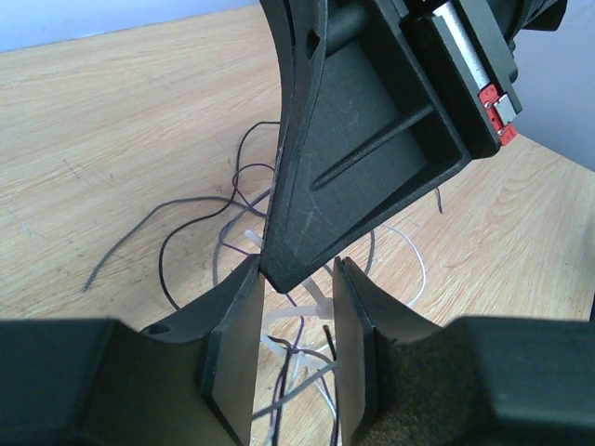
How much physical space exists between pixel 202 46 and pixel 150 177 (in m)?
0.305

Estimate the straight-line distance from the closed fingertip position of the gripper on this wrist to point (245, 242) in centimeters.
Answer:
18.4

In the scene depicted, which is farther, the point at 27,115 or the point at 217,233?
the point at 27,115

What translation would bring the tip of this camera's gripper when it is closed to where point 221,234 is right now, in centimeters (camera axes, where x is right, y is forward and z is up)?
(-6.3, 18.0, 0.8)

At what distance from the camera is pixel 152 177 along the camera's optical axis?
1.182 ft

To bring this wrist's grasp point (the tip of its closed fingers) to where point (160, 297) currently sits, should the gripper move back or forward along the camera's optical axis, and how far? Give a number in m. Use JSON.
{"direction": "forward", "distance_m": 0.128}

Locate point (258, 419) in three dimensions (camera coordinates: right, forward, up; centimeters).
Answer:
(-2.5, 23.5, -12.7)

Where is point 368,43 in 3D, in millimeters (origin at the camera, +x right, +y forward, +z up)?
(24, 122, 61)

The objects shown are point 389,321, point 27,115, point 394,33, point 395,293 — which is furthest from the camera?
point 27,115

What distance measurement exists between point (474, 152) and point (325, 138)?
0.170 feet

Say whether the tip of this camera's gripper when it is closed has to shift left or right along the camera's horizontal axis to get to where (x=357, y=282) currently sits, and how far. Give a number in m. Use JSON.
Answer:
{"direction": "right", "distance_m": 0.024}

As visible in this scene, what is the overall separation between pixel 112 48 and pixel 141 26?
0.315ft

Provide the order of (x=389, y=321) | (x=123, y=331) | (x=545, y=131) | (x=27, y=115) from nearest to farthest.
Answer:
(x=123, y=331)
(x=389, y=321)
(x=27, y=115)
(x=545, y=131)

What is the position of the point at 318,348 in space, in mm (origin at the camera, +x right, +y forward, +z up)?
(16, 275, -95)

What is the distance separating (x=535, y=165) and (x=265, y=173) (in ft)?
1.302

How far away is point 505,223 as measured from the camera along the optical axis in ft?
1.373

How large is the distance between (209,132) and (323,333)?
0.877 feet

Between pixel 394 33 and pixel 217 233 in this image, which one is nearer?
pixel 394 33

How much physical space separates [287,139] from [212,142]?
313 mm

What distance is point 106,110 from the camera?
414 millimetres

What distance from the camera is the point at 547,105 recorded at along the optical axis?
579 mm

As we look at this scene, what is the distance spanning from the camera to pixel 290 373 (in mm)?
259

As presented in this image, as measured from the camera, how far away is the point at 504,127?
0.120 m

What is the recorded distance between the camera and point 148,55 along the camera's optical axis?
51.1 centimetres

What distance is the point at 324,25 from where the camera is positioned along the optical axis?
0.365 ft

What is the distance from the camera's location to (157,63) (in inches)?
19.75

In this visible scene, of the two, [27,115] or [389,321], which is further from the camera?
[27,115]
